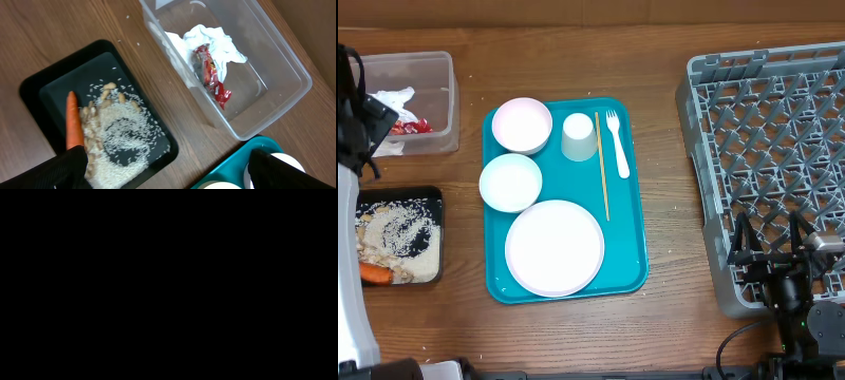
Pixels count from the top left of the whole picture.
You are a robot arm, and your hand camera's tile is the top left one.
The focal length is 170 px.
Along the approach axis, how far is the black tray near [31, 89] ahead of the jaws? 0.223 m or so.
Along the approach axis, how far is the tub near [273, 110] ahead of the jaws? 0.194 m or so.
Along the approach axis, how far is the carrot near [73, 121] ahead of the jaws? 0.193 m or so.
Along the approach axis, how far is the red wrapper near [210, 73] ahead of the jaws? 0.256 m or so.
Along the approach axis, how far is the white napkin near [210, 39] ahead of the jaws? 0.323 m or so.
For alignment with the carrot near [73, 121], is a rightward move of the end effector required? No.
